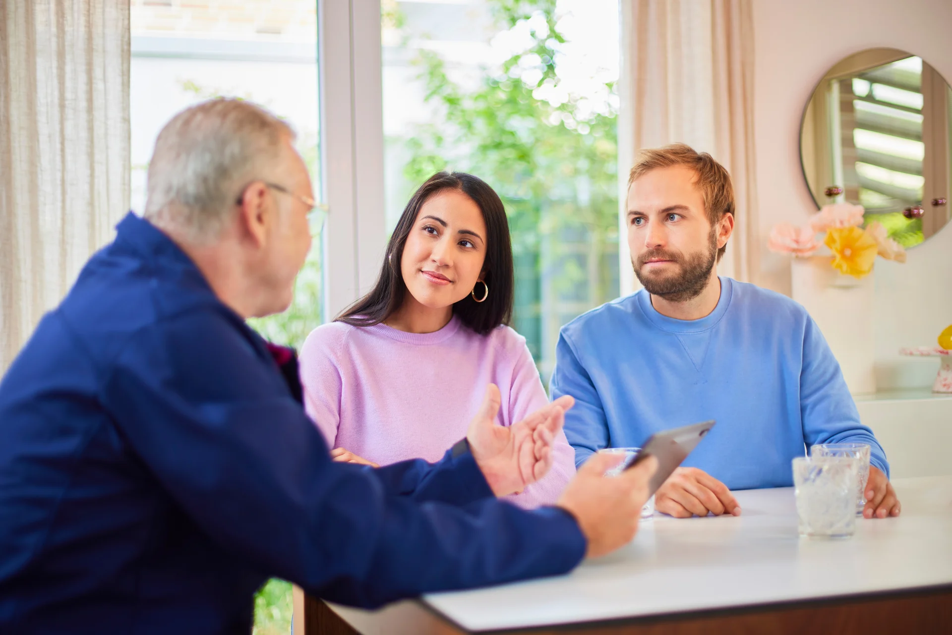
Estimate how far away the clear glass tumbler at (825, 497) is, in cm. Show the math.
Endpoints: (825, 457), (825, 537)
Physical span ≈ 11.7 cm
Span in pixels = 537 - 457 = 80 px
Focal length ≈ 830 px
Distance from the camera = focal length × physical span / span in pixels = 830 × 11.7 / 80 = 121.4 cm
